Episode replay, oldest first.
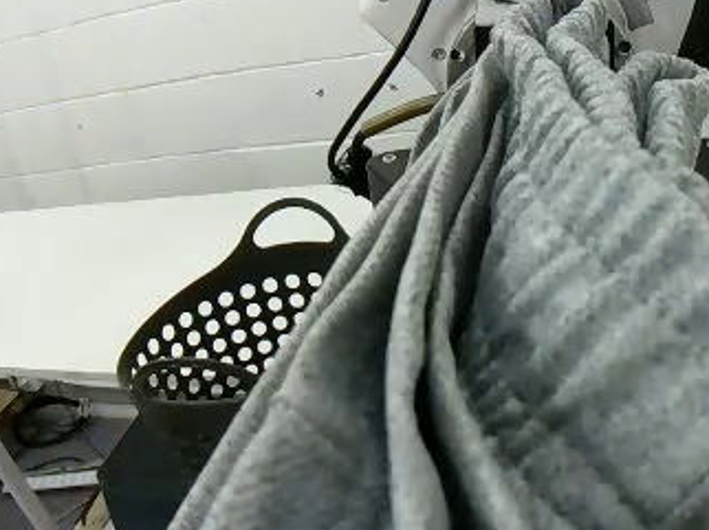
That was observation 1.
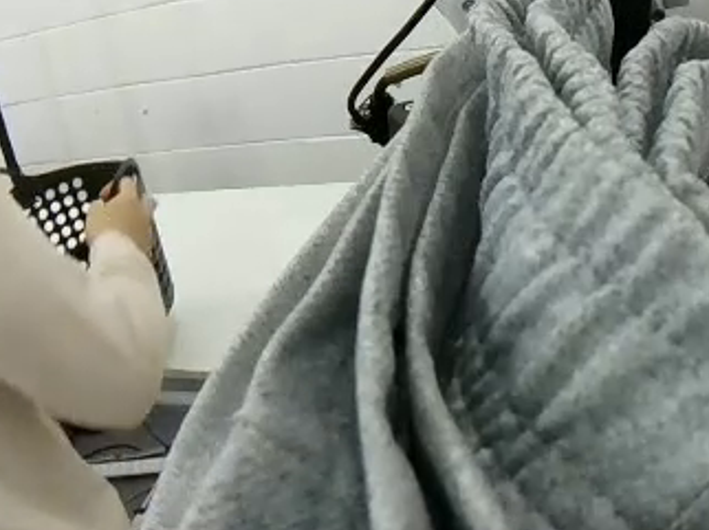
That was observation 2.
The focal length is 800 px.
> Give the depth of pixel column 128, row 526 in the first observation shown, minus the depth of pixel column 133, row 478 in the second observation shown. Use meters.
-0.85 m.
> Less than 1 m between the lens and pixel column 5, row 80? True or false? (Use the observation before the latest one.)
False.
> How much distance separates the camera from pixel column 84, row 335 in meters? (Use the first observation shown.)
1.13 m.
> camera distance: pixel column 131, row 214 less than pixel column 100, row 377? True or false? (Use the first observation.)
False.
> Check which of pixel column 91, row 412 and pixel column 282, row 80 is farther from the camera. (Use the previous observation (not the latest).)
Pixel column 91, row 412.
